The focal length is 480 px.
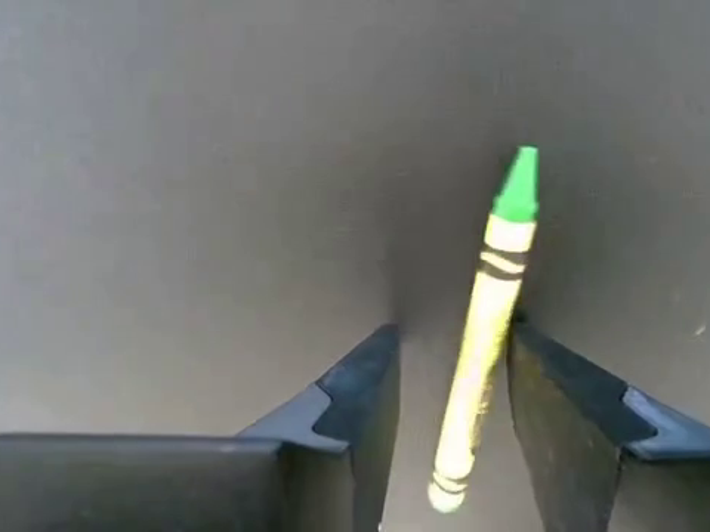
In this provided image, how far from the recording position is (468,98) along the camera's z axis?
90mm

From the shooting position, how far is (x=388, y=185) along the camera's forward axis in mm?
101

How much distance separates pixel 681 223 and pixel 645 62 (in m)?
0.03

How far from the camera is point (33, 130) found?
11.9cm

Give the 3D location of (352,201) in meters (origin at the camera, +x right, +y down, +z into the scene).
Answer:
(0.000, -0.014, 0.105)

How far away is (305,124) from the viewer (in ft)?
0.33

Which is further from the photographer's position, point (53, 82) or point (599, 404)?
point (53, 82)

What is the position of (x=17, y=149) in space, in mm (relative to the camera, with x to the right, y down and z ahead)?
(-80, -28, 122)

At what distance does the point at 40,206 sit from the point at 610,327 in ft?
0.46

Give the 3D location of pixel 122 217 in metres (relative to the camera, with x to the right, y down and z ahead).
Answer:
(-0.056, -0.012, 0.122)

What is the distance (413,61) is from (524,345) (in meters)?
0.06

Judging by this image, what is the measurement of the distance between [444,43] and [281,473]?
0.260 feet

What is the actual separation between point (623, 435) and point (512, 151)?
5.6 cm

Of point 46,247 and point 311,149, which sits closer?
point 311,149

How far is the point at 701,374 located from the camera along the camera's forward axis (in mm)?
98

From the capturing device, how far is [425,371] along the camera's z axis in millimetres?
116

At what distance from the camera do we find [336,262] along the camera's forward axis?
0.11 meters

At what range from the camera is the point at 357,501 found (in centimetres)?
6.4

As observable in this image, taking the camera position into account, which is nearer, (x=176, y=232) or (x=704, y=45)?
(x=704, y=45)

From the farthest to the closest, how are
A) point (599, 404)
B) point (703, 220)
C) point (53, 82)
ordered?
point (53, 82)
point (703, 220)
point (599, 404)

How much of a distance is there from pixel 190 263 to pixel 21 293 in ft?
0.18

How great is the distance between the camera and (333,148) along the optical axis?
0.10 m

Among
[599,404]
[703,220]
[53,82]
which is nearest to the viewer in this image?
[599,404]
